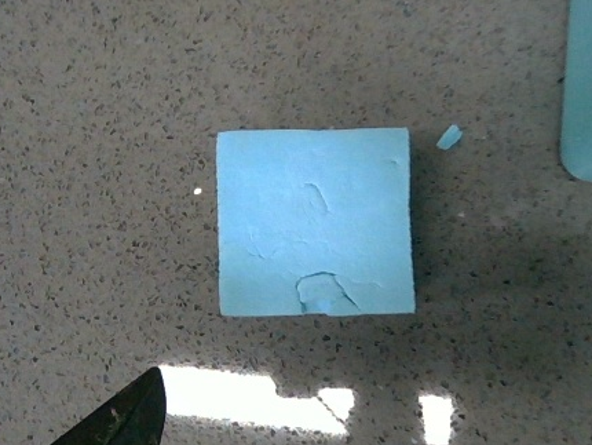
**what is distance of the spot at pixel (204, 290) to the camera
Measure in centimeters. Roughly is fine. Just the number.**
23

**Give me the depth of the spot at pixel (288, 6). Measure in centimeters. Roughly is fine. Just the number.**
24

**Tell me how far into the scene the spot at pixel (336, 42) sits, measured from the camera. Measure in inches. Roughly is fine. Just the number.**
9

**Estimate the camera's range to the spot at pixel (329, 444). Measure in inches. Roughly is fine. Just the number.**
8

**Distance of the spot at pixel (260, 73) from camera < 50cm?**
yes

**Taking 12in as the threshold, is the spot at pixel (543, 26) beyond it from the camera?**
no

